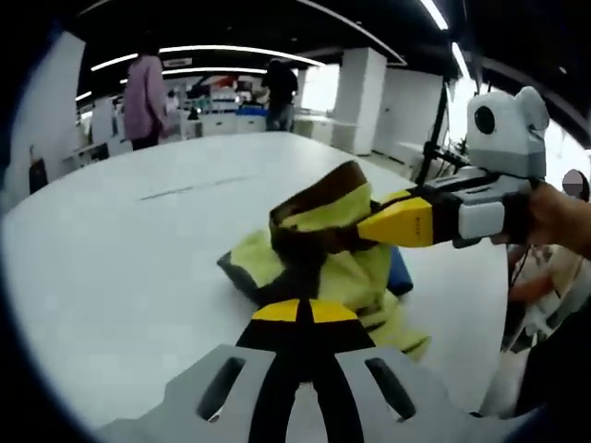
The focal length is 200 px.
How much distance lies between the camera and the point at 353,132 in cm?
374.7

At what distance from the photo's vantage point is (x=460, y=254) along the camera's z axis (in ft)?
0.889

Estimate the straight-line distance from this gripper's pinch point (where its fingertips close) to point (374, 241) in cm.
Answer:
6.2

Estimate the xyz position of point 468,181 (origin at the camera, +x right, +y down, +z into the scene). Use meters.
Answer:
(0.137, -0.029, 0.118)

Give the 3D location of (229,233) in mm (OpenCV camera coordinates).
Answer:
(-103, 24, 258)

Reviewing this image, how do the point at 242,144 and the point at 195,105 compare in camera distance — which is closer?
the point at 242,144

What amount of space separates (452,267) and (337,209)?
0.264 meters

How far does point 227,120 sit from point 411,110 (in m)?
4.038

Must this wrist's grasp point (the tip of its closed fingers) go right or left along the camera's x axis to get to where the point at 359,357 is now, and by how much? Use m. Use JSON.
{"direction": "right", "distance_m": 0.023}

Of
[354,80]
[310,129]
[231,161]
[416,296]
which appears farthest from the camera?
[354,80]

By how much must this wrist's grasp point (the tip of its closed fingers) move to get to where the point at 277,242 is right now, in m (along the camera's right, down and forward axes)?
(-0.016, -0.033, 0.010)

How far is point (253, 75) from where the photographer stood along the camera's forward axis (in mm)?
4796

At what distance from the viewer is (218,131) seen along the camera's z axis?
1943 millimetres

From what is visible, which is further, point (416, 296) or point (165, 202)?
point (165, 202)

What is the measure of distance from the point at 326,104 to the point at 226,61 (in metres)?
3.326

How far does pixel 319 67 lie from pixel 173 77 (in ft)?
13.989

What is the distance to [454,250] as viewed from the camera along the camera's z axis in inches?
10.98

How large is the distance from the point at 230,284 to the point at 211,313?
40 mm

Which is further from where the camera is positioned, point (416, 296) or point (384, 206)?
point (416, 296)

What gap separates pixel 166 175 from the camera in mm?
403

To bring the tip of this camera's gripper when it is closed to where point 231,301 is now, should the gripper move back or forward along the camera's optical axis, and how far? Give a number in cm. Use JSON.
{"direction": "forward", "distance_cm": 4.6}

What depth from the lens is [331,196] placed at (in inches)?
4.96

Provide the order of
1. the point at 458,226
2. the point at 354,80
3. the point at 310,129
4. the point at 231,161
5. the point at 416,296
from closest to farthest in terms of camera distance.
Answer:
the point at 458,226 → the point at 416,296 → the point at 231,161 → the point at 310,129 → the point at 354,80

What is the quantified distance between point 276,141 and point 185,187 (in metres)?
0.540

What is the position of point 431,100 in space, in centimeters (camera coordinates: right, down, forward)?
(289.2, -263.6, 313.5)

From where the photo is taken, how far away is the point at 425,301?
7.43 inches

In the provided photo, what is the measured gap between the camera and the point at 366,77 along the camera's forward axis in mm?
3212
